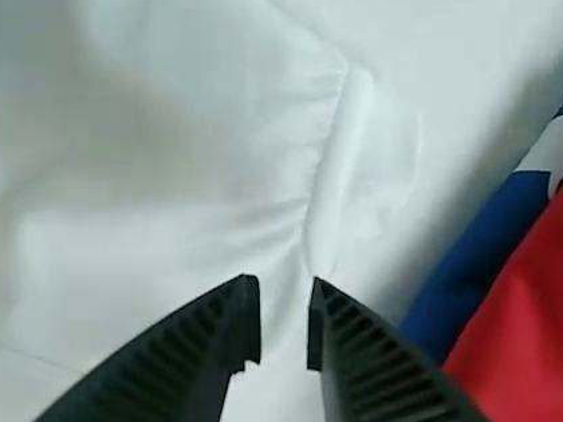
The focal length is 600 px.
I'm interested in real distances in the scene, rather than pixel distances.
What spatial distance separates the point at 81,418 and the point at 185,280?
89 millimetres

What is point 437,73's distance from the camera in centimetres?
19.0

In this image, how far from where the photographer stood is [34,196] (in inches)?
6.65

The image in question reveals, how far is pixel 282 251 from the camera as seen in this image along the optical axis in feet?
0.602

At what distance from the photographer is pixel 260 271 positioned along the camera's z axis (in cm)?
18.3

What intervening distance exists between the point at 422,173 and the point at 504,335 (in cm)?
5.6

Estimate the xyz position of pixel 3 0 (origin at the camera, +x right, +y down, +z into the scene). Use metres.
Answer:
(-0.074, -0.056, 0.164)

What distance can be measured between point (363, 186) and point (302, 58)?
4.3cm

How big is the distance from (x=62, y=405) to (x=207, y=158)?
0.097 m

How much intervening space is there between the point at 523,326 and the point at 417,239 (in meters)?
0.043

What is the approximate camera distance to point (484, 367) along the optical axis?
159 millimetres

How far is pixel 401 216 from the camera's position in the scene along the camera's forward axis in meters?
0.190

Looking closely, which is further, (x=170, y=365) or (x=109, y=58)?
(x=109, y=58)

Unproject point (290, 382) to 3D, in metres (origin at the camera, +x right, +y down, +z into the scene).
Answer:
(0.003, 0.053, 0.187)

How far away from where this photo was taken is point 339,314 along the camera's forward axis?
11.9cm

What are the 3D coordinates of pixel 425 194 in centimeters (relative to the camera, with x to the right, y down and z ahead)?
(4.6, -0.5, 19.2)

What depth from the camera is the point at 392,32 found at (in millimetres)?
186

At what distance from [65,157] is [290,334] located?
0.084m

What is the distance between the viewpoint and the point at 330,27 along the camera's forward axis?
0.598 feet

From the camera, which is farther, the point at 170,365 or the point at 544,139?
the point at 544,139
